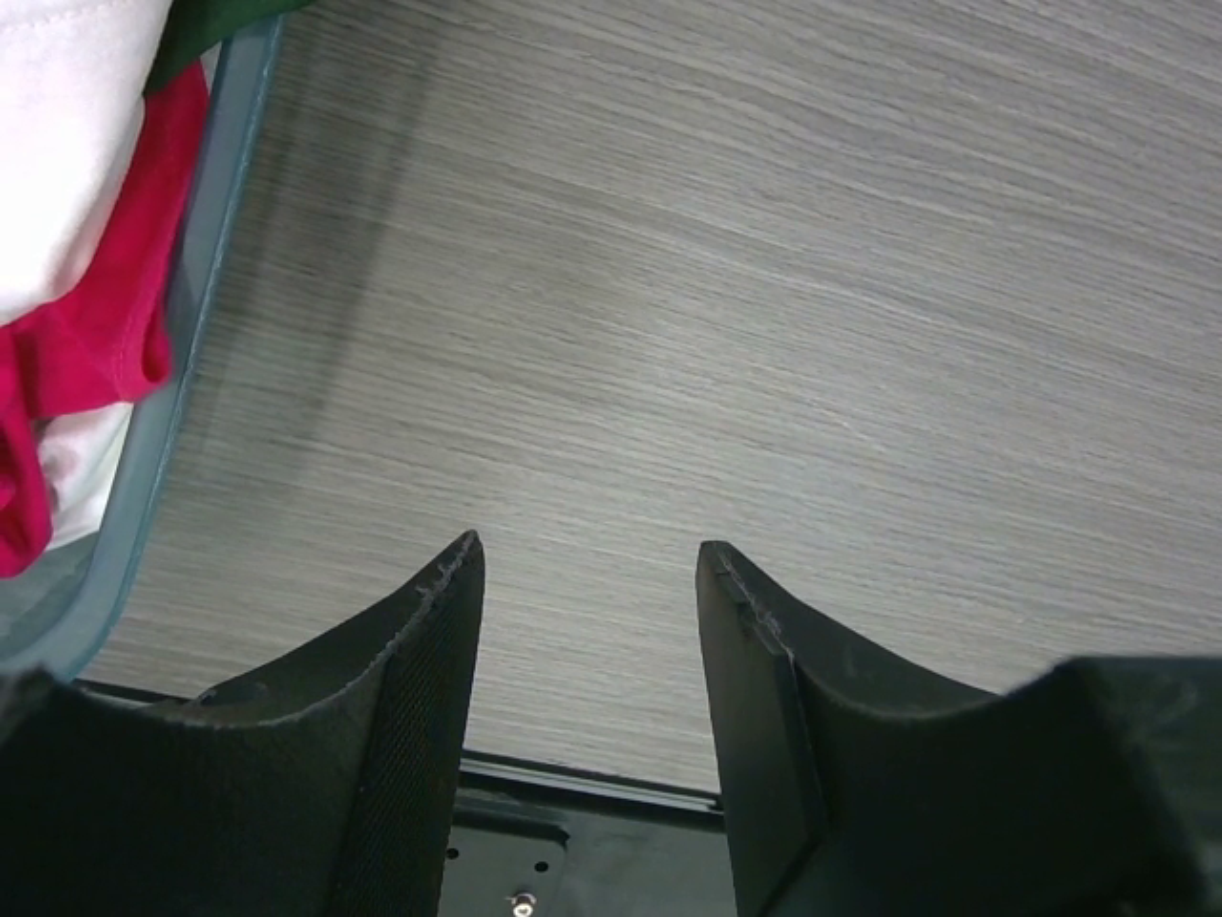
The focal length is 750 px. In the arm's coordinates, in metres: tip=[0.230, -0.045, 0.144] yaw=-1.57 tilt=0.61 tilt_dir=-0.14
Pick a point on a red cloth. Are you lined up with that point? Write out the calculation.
Red cloth: pixel (90, 348)
Where the gripper would land if it went straight down: (564, 413)
Error right in the picture ≈ -0.127 m
Error up in the picture ≈ 0.033 m
Picture right, in the arm's axes = (cos(yaw), sin(yaw)) = (cos(-1.57), sin(-1.57)) = (0.001, -1.000)
Picture up, in the arm's axes = (-sin(yaw), cos(yaw)) = (1.000, 0.001)
Move = error right * picture right + error up * picture up = -0.127 * (0.001, -1.000) + 0.033 * (1.000, 0.001) = (0.033, 0.127) m
New position = tip + move = (0.230, -0.045) + (0.033, 0.127) = (0.263, 0.082) m
Distance to move = sqrt(0.033^2 + 0.127^2) = 0.131 m
Lined up (within 0.02 m)? 0.131 >= 0.02, so no
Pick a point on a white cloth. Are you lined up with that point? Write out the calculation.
White cloth: pixel (79, 444)
Where the gripper would land if it went straight down: (564, 413)
Error right in the picture ≈ -0.152 m
Error up in the picture ≈ 0.000 m
Picture right, in the arm's axes = (cos(yaw), sin(yaw)) = (cos(-1.57), sin(-1.57)) = (0.001, -1.000)
Picture up, in the arm's axes = (-sin(yaw), cos(yaw)) = (1.000, 0.001)
Move = error right * picture right + error up * picture up = -0.152 * (0.001, -1.000) + 0.000 * (1.000, 0.001) = (0.000, 0.152) m
New position = tip + move = (0.230, -0.045) + (0.000, 0.152) = (0.230, 0.107) m
Distance to move = sqrt(0.000^2 + 0.152^2) = 0.152 m
Lined up (within 0.02 m)? 0.152 >= 0.02, so no
